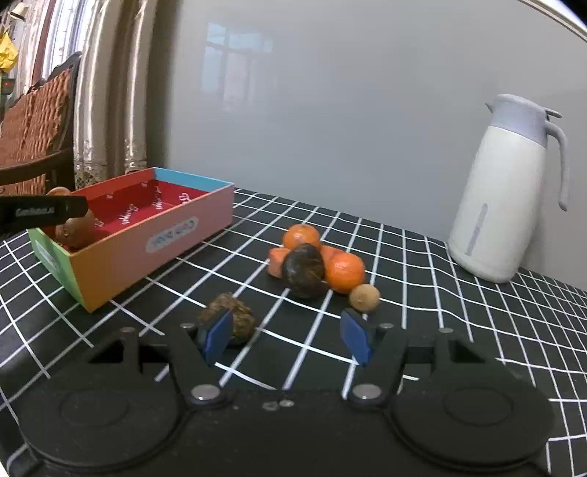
* **the colourful box near (154, 235) z-depth:** 23.4cm.
* **d(the brown kiwi-looking fruit near (75, 228), the dark round fruit near (303, 270)):** 24.6cm.
* **Distance (the point at (130, 322), the point at (446, 334)):** 21.2cm.
* **farther target (the dark round fruit near (303, 270), the point at (446, 334)):** The dark round fruit near (303, 270).
* **camera range to the black checked tablecloth near (440, 312):** 24.0cm.
* **real distance the point at (156, 183) to the colourful box near (154, 235):** 20.9cm.
* **farther of the point at (317, 179) and the brown kiwi-looking fruit near (75, 228):** The point at (317, 179).
* **range the black checked tablecloth near (440, 312) to the point at (250, 109):** 48.3cm.
